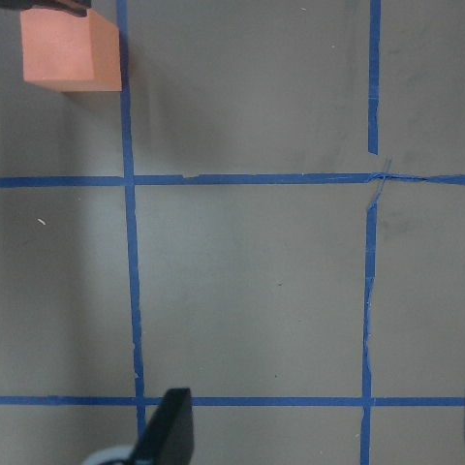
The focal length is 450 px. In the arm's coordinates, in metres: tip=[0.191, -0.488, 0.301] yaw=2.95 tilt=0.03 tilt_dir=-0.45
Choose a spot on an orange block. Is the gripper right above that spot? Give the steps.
Orange block: at (72, 55)
Spot straight below the gripper: (315, 263)
Offset right in the picture ≈ -0.208 m
Offset up in the picture ≈ 0.194 m
Picture right, in the arm's axes = (cos(yaw), sin(yaw)) = (cos(2.95), sin(2.95)) = (-0.982, 0.190)
Picture up, in the arm's axes = (-sin(yaw), cos(yaw)) = (-0.190, -0.982)
Move = offset right × picture right + offset up × picture up = -0.208 × (-0.982, 0.190) + 0.194 × (-0.190, -0.982) = (0.167, -0.230) m
Goal = tip + move = (0.191, -0.488) + (0.167, -0.230) = (0.358, -0.718) m
Length of the move = √(0.167² + (-0.230)²) = 0.284 m
Lined up (within 0.02 m)? 0.284 ≥ 0.02, so no
